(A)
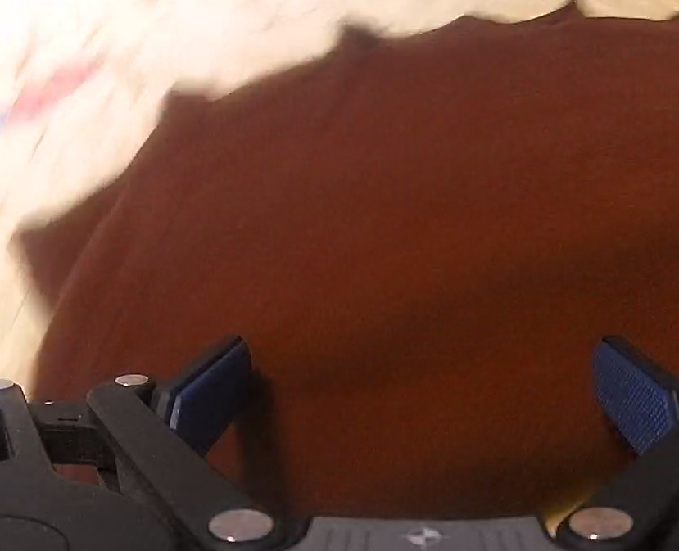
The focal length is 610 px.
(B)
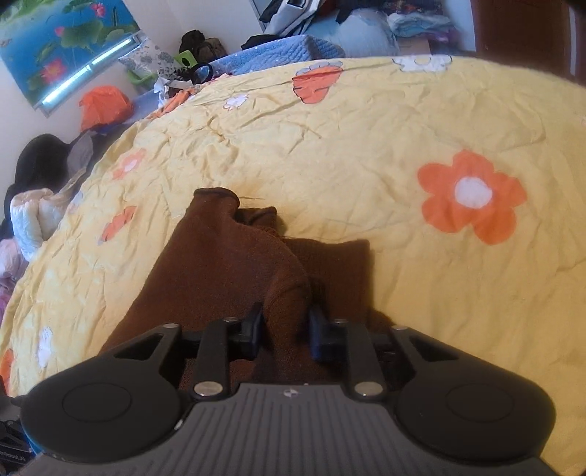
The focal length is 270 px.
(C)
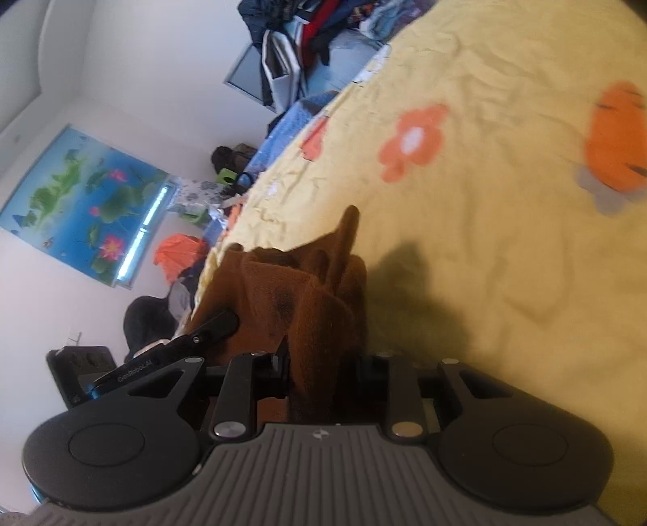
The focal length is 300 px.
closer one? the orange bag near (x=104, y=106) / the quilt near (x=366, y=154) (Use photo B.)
quilt
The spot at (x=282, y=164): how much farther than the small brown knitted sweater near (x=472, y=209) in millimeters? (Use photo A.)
38
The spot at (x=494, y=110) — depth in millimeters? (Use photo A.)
259
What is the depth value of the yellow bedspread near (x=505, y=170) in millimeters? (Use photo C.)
163
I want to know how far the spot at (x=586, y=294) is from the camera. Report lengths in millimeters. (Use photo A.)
173
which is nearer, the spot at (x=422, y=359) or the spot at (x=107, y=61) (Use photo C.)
spot at (x=422, y=359)
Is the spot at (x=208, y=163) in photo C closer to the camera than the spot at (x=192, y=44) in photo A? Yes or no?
no
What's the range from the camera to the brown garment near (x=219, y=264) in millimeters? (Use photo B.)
179
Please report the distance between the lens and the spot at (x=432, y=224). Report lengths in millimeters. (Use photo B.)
177
